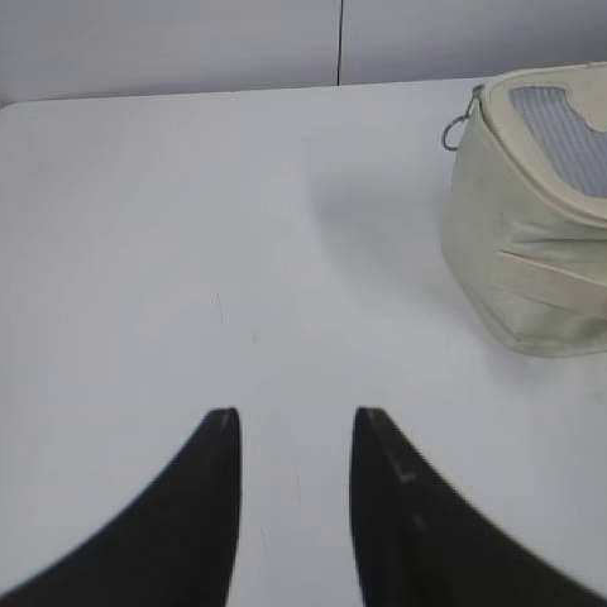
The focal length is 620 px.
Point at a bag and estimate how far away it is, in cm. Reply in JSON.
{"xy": [565, 228], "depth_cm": 36.0}
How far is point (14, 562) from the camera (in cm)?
36.5
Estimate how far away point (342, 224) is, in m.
0.550
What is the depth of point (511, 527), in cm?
37.1
